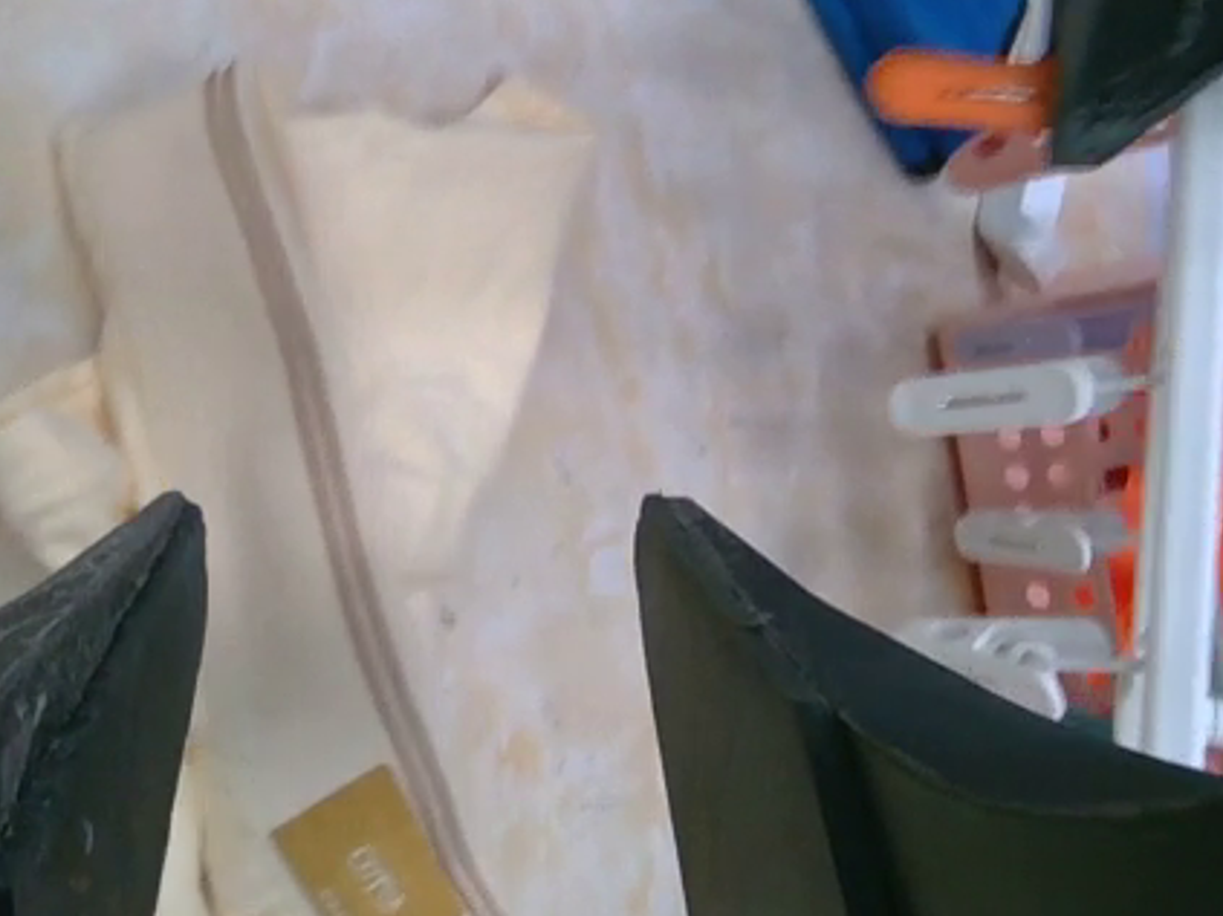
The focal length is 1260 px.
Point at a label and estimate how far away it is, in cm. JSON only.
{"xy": [357, 845], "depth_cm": 24.4}
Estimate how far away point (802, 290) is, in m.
0.417
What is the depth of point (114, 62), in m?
0.249
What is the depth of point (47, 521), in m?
0.225
